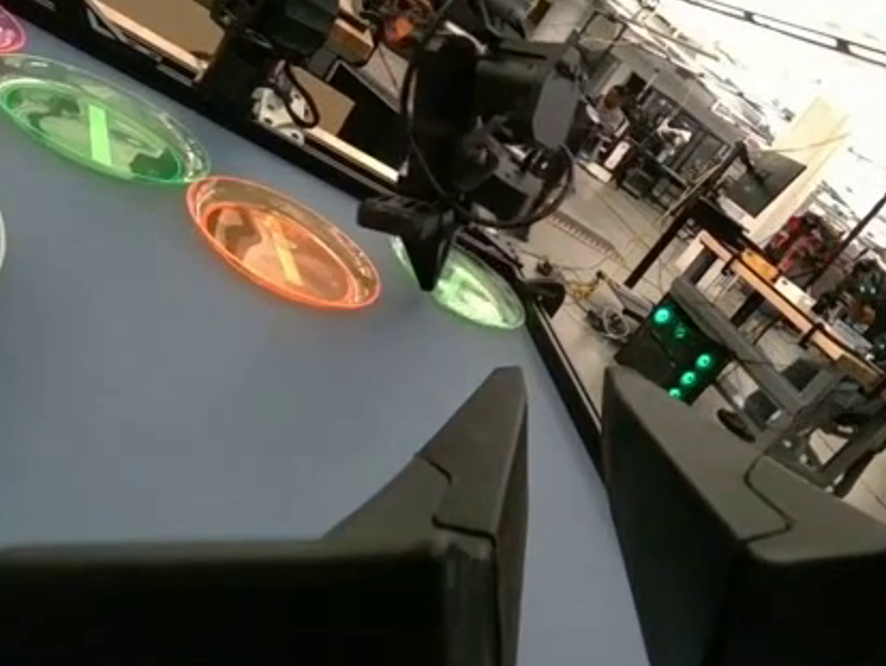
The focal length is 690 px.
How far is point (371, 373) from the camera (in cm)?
49.4
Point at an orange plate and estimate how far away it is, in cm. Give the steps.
Location: (272, 238)
Edge pixels: (187, 198), (378, 294)
Apparent size = sqrt((378 - 187)^2 + (294 - 198)^2) = 214 px
True size: about 16.9 cm
Distance = focal length * true size / apparent size = 690 * 16.9 / 214 = 54.5 cm
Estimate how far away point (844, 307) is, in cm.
333.6
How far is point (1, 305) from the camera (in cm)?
33.2
